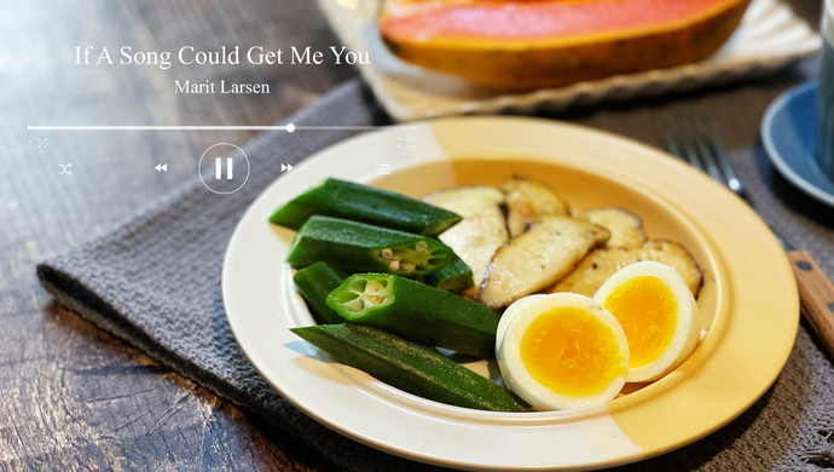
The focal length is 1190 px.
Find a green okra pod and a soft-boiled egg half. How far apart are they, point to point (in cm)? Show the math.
Green okra pod: pixel (409, 367), depth ≈ 44.3 cm
Soft-boiled egg half: pixel (561, 351), depth ≈ 43.9 cm
Difference across the image ≈ 5.6 cm
Depth difference = 44.3 - 43.9 = 0.4 cm
Total distance = sqrt(difference across the image^2 + depth difference^2) = sqrt(5.6^2 + 0.4^2) = 5.6 cm
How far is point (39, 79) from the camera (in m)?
0.656
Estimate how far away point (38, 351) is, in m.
0.491
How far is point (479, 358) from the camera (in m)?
0.473
